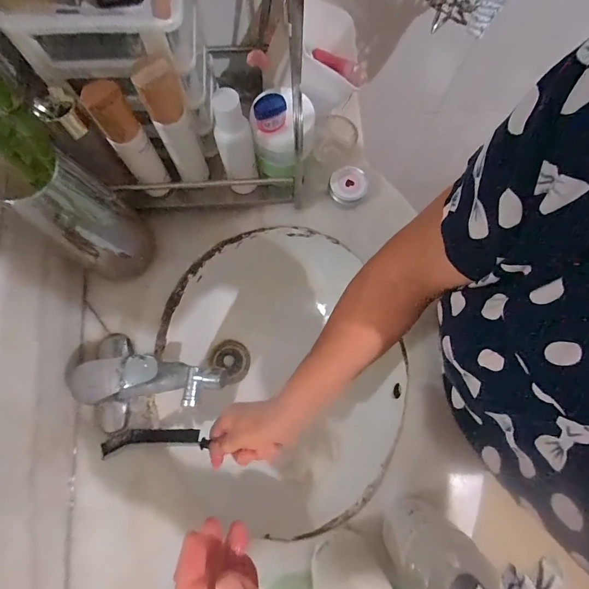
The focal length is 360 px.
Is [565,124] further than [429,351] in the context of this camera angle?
No

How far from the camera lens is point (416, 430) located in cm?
46.9

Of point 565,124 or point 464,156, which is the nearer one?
point 565,124

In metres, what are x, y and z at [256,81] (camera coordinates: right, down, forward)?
(-0.059, -0.334, 0.564)

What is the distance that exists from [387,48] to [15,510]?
2.404 ft

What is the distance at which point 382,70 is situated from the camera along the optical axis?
57.5 cm

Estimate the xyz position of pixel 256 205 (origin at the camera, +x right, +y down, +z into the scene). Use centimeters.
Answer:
(-5.5, -12.8, 51.8)

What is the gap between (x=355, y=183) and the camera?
0.520 meters

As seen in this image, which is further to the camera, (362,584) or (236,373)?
(236,373)

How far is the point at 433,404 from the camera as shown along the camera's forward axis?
46.9cm

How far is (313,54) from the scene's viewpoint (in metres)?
0.500

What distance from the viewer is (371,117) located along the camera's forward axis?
2.218 feet

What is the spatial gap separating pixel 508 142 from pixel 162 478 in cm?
52.4

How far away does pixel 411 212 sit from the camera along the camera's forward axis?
0.542 m

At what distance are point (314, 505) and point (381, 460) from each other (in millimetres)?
118

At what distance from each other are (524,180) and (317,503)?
1.602 ft

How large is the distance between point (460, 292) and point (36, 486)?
0.476 metres

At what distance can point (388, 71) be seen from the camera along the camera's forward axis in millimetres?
572

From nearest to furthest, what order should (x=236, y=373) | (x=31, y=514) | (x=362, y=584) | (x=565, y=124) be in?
(x=565, y=124)
(x=362, y=584)
(x=31, y=514)
(x=236, y=373)

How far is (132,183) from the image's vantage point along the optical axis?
0.460 metres

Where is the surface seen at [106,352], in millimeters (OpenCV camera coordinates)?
(-250, 77, 479)

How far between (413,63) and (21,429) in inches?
27.52

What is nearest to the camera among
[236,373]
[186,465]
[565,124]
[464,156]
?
[565,124]
